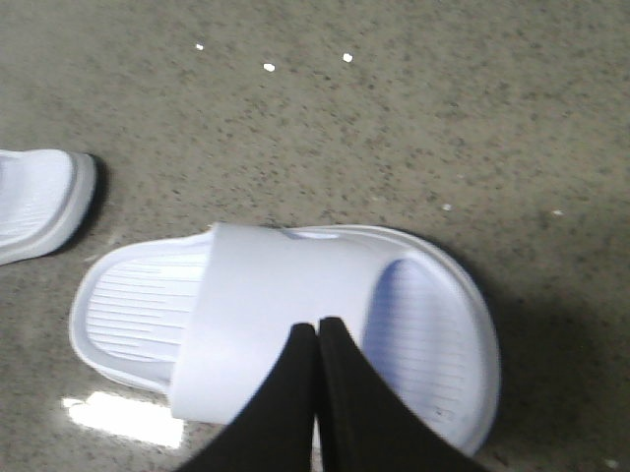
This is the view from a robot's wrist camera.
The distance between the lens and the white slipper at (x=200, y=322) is 203 millimeters.
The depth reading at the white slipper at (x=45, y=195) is 343 millimeters.
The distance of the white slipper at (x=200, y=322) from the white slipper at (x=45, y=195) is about 209 millimeters.
